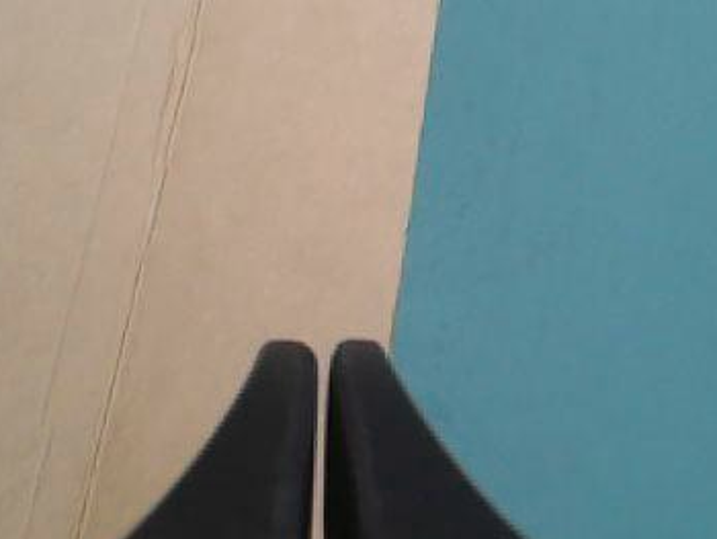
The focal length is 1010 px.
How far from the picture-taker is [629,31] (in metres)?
0.443

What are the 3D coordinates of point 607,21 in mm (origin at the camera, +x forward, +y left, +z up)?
(442, -109, 109)

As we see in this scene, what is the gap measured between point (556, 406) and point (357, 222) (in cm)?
10.3

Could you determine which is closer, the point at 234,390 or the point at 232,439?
the point at 232,439

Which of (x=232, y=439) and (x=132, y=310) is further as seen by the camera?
(x=132, y=310)

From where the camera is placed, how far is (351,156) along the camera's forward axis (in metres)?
0.407

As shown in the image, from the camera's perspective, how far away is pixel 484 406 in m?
0.396

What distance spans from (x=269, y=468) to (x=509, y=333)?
320 millimetres

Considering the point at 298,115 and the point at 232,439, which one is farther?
the point at 298,115

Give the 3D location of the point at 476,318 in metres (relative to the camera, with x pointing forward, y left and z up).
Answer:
(0.403, -0.046, -0.019)

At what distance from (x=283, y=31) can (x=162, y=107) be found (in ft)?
0.199

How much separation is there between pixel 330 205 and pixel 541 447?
0.397 feet

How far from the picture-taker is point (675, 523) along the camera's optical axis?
40.0cm

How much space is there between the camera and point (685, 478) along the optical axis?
1.326 feet

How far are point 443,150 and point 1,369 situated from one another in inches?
7.49

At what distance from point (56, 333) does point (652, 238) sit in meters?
0.239

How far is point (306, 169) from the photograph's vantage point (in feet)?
1.321

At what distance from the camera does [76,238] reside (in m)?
0.380

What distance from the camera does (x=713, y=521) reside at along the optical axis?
403 millimetres

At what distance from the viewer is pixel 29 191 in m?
0.380

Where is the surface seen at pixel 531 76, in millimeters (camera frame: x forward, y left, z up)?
(430, -74, 82)
